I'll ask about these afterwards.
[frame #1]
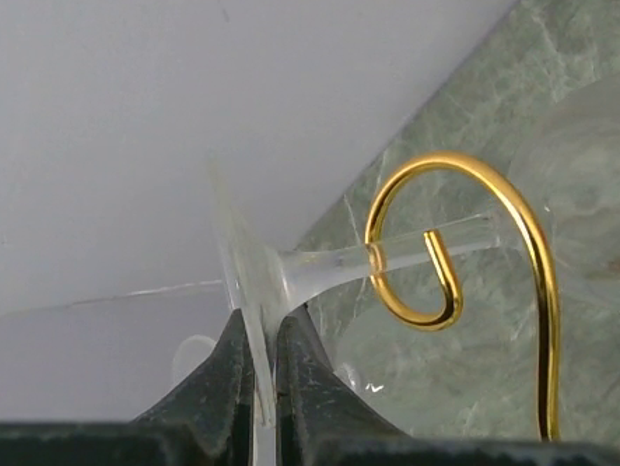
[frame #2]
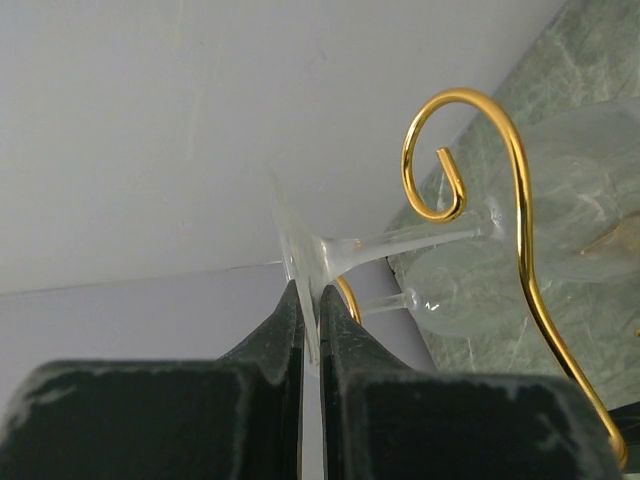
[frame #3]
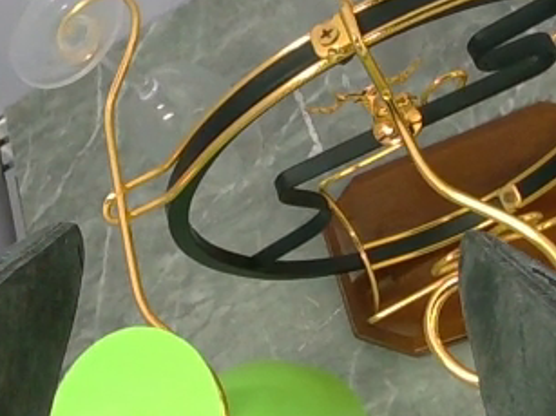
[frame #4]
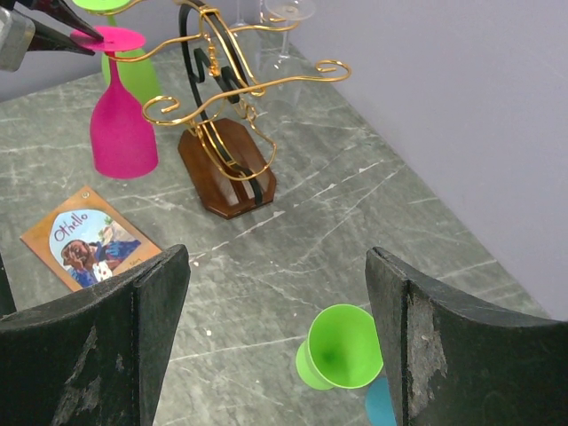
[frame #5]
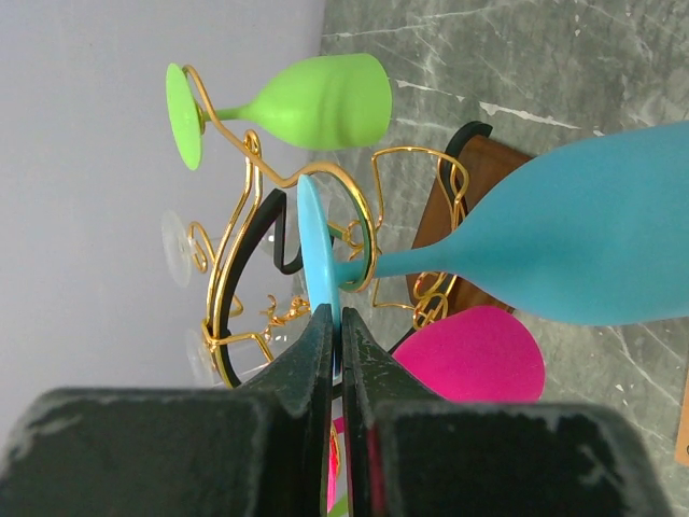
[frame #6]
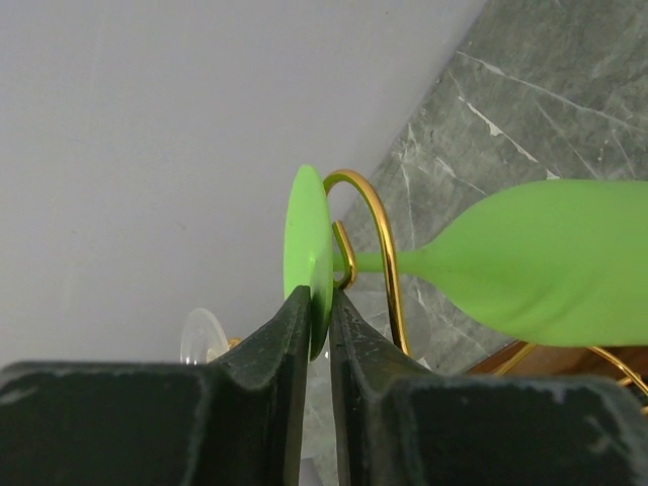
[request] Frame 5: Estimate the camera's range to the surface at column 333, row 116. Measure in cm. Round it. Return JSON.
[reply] {"estimate_cm": 35}
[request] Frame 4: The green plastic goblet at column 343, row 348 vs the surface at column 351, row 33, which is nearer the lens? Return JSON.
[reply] {"estimate": "green plastic goblet at column 343, row 348"}
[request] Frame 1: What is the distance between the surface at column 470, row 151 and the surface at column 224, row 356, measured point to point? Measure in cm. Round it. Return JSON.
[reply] {"estimate_cm": 37}
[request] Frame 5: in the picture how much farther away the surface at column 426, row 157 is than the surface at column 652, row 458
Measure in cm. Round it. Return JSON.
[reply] {"estimate_cm": 12}
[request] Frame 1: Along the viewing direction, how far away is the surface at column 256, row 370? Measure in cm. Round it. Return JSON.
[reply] {"estimate_cm": 10}
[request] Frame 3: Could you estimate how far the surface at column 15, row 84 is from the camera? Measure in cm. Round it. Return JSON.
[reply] {"estimate_cm": 68}
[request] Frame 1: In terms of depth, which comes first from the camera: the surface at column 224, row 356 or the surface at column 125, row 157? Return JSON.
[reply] {"estimate": "surface at column 224, row 356"}
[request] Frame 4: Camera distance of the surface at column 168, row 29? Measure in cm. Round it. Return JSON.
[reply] {"estimate_cm": 81}
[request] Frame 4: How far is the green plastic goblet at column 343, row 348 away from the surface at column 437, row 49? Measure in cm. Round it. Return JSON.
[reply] {"estimate_cm": 47}
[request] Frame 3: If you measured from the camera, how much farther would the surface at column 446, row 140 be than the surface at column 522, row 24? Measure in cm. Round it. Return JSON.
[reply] {"estimate_cm": 25}
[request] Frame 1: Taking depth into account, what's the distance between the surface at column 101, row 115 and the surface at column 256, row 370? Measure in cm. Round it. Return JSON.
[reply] {"estimate_cm": 28}
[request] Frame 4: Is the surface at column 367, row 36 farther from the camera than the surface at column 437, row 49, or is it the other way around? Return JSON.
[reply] {"estimate": "surface at column 367, row 36"}
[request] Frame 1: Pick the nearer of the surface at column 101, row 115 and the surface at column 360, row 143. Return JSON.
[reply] {"estimate": "surface at column 101, row 115"}
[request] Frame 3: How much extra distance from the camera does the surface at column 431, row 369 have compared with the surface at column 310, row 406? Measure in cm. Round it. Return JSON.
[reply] {"estimate_cm": 15}
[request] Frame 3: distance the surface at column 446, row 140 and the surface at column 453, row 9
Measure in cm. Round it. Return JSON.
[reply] {"estimate_cm": 28}
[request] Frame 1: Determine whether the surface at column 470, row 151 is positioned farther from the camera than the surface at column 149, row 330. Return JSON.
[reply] {"estimate": false}
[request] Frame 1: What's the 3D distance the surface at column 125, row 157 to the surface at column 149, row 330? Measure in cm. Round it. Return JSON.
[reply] {"estimate_cm": 21}
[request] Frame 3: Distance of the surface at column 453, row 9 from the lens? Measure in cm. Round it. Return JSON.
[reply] {"estimate_cm": 25}
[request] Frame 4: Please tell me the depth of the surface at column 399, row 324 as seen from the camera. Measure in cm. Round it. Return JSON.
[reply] {"estimate_cm": 11}
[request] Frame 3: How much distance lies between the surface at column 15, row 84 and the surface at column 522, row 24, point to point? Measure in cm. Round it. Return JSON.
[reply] {"estimate_cm": 54}
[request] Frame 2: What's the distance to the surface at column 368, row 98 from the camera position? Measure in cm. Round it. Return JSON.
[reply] {"estimate_cm": 38}
